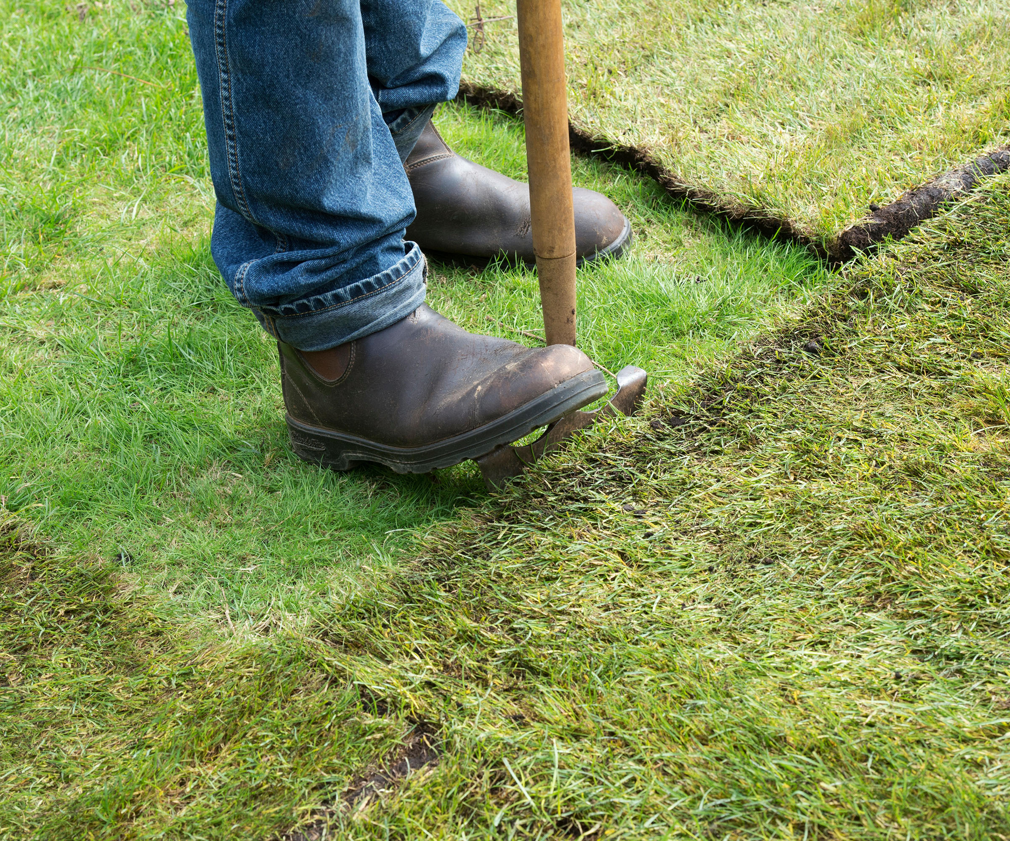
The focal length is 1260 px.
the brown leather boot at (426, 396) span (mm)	281
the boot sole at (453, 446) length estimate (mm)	273
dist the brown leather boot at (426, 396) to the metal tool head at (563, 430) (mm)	135
